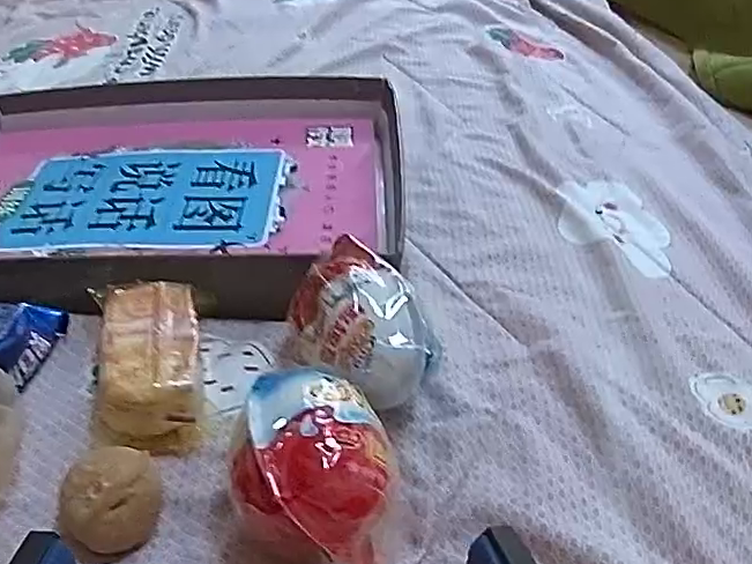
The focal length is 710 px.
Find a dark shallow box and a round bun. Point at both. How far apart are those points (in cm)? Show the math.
Dark shallow box: pixel (394, 162), depth ≈ 37.9 cm
Round bun: pixel (110, 503), depth ≈ 20.7 cm
Offset in the image plane ≈ 19.0 cm
Depth offset = 37.9 − 20.7 = 17.2 cm
Distance = √(offset in the image plane² + depth offset²) = √(19.0² + 17.2²) = 25.6 cm
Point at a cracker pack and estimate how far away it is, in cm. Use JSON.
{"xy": [148, 362], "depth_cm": 25.1}
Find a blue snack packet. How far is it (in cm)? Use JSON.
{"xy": [5, 335], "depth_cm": 27.9}
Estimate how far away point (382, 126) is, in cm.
44.5
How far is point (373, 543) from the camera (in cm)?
19.9
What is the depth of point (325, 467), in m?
0.190
